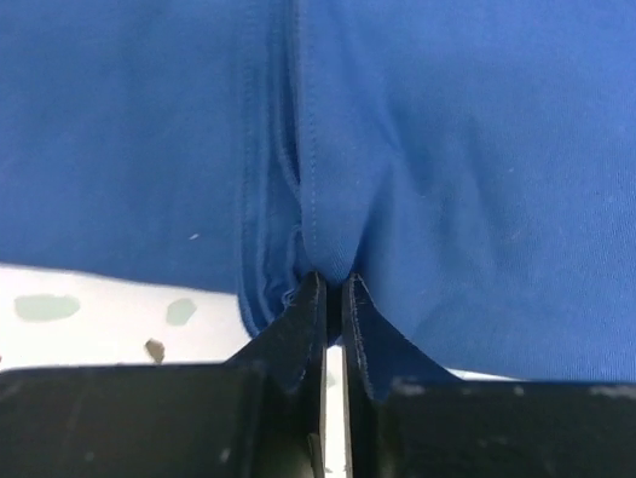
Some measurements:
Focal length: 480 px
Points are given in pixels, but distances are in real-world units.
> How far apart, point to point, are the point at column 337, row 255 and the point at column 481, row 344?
60 mm
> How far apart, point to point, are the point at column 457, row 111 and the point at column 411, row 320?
65 mm
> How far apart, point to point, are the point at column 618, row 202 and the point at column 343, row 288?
89 mm
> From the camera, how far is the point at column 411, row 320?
151 mm
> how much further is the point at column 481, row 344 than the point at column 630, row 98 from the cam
27 mm
